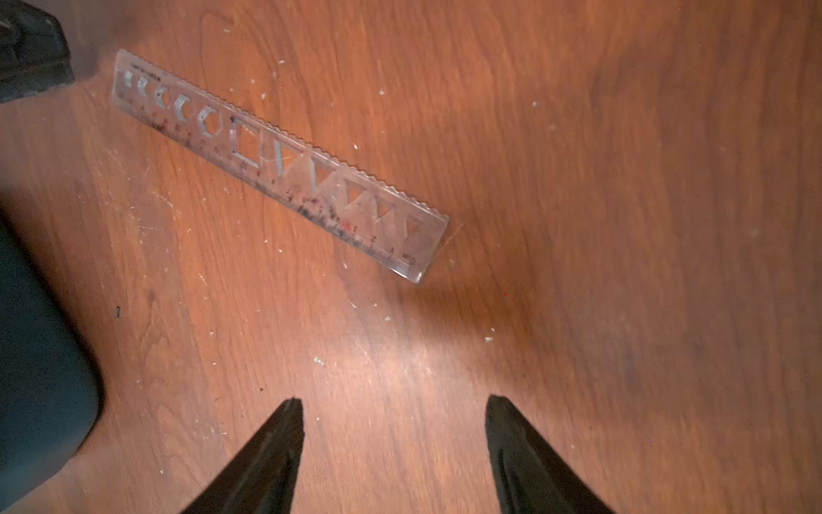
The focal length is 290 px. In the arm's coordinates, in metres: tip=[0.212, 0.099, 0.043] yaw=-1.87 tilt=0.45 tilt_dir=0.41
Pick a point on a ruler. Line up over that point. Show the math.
Ruler: at (281, 163)
Going straight down, the gripper lands at: (427, 366)
Offset right in the picture ≈ -0.072 m
Offset up in the picture ≈ 0.084 m
Picture right, in the arm's axes = (cos(yaw), sin(yaw)) = (cos(-1.87), sin(-1.87)) = (-0.295, -0.956)
Picture up, in the arm's axes = (-sin(yaw), cos(yaw)) = (0.956, -0.295)
Move = offset right · picture right + offset up · picture up = -0.072 · (-0.295, -0.956) + 0.084 · (0.956, -0.295) = (0.102, 0.044) m
Goal = tip + move = (0.212, 0.099) + (0.102, 0.044) = (0.314, 0.143) m
Distance to move = √(0.102² + 0.044²) = 0.111 m
Lined up already (within 0.02 m)? 0.111 ≥ 0.02, so no
